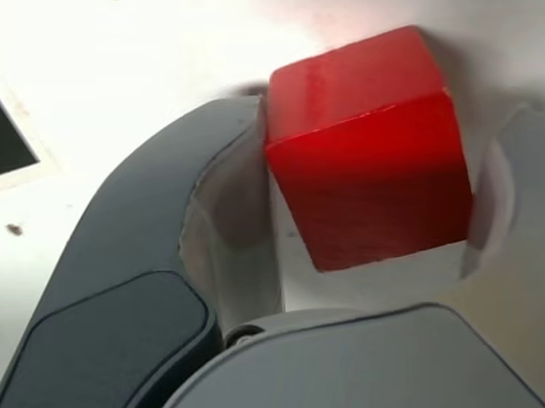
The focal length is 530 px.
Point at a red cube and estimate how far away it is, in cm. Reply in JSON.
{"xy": [364, 136], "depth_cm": 10.8}
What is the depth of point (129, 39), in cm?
14.3
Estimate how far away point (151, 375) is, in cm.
6.3
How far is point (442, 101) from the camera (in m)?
0.10
